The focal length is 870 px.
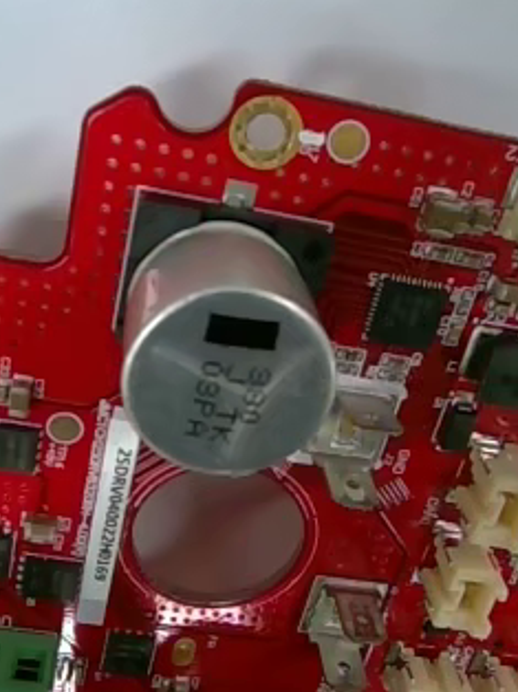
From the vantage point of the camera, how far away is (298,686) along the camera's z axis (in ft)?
0.33

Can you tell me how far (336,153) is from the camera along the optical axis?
74 millimetres

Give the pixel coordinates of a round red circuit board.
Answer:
(294, 441)

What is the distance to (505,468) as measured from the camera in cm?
9.0

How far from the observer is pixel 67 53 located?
8.2 centimetres

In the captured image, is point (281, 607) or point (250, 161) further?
point (281, 607)

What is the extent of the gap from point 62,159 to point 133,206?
0.02 m

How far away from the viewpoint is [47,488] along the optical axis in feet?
0.28

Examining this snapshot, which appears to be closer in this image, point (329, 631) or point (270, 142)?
point (270, 142)

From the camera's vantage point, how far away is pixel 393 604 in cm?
9.7

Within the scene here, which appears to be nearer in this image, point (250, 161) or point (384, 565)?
point (250, 161)

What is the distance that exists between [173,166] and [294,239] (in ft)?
0.04

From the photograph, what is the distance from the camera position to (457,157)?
0.249 ft

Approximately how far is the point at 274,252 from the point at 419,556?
41mm

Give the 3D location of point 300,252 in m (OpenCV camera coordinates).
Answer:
(0.004, -0.008, 0.077)

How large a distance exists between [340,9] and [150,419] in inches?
1.75

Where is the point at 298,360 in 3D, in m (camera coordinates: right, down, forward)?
(0.003, 0.001, 0.069)

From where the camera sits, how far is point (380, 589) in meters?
0.10
